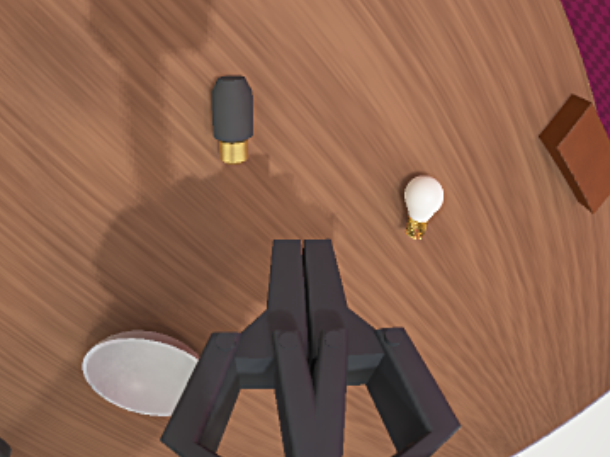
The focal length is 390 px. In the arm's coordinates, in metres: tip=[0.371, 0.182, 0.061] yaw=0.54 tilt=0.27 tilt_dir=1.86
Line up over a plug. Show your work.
Plug: at (231, 118)
Going straight down, the gripper lands at: (274, 152)
Gap right in the image ≈ -0.021 m
Gap up in the image ≈ 0.025 m
Image right, in the arm's axes = (cos(yaw), sin(yaw)) = (cos(0.54), sin(0.54)) = (0.858, 0.514)
Image up, in the arm's axes = (-sin(yaw), cos(yaw)) = (-0.514, 0.858)
Move = gap right × image right + gap up × image up = -0.021 × (0.858, 0.514) + 0.025 × (-0.514, 0.858) = (-0.031, 0.011) m
Target = tip + move = (0.371, 0.182) + (-0.031, 0.011) = (0.340, 0.193) m
Distance to move = √((-0.031)² + 0.011²) = 0.033 m
Lined up before the move (within 0.02 m)? 0.033 ≥ 0.02, so no
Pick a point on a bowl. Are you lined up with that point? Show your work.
Bowl: at (140, 371)
Going straight down, the gripper lands at: (274, 152)
Gap right in the image ≈ -0.107 m
Gap up in the image ≈ -0.175 m
Image right, in the arm's axes = (cos(yaw), sin(yaw)) = (cos(0.54), sin(0.54)) = (0.858, 0.514)
Image up, in the arm's axes = (-sin(yaw), cos(yaw)) = (-0.514, 0.858)
Move = gap right × image right + gap up × image up = -0.107 × (0.858, 0.514) + (-0.175) × (-0.514, 0.858) = (-0.002, -0.205) m
Target = tip + move = (0.371, 0.182) + (-0.002, -0.205) = (0.369, -0.023) m
Distance to move = √((-0.002)² + (-0.205)²) = 0.205 m
Lined up (within 0.02 m)? 0.205 ≥ 0.02, so no
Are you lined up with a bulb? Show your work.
Bulb: at (422, 203)
Going straight down, the gripper lands at: (274, 152)
Gap right in the image ≈ 0.079 m
Gap up in the image ≈ -0.023 m
Image right, in the arm's axes = (cos(yaw), sin(yaw)) = (cos(0.54), sin(0.54)) = (0.858, 0.514)
Image up, in the arm's axes = (-sin(yaw), cos(yaw)) = (-0.514, 0.858)
Move = gap right × image right + gap up × image up = 0.079 × (0.858, 0.514) + (-0.023) × (-0.514, 0.858) = (0.080, 0.021) m
Target = tip + move = (0.371, 0.182) + (0.080, 0.021) = (0.451, 0.203) m
Distance to move = √(0.080² + 0.021²) = 0.083 m
Lined up (within 0.02 m)? 0.083 ≥ 0.02, so no
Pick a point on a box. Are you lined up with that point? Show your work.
Box: at (583, 152)
Going straight down, the gripper lands at: (274, 152)
Gap right in the image ≈ 0.198 m
Gap up in the image ≈ 0.010 m
Image right, in the arm's axes = (cos(yaw), sin(yaw)) = (cos(0.54), sin(0.54)) = (0.858, 0.514)
Image up, in the arm's axes = (-sin(yaw), cos(yaw)) = (-0.514, 0.858)
Move = gap right × image right + gap up × image up = 0.198 × (0.858, 0.514) + 0.010 × (-0.514, 0.858) = (0.165, 0.110) m
Target = tip + move = (0.371, 0.182) + (0.165, 0.110) = (0.536, 0.292) m
Distance to move = √(0.165² + 0.110²) = 0.198 m
Lined up (within 0.02 m)? 0.198 ≥ 0.02, so no
